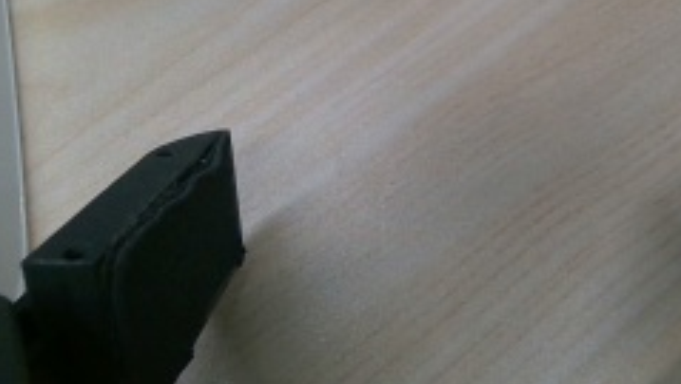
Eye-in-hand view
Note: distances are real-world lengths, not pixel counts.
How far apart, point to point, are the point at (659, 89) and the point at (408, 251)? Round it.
approximately 0.06 m

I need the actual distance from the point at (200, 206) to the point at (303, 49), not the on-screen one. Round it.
approximately 0.05 m

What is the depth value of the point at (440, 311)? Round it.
approximately 0.10 m

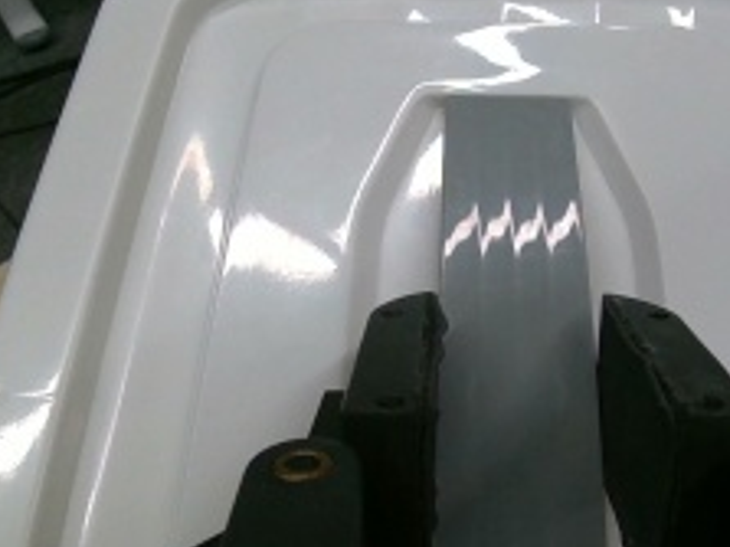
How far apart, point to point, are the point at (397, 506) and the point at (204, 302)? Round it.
approximately 0.09 m

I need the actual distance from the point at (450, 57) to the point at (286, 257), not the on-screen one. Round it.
approximately 0.07 m

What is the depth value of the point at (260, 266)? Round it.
approximately 0.17 m

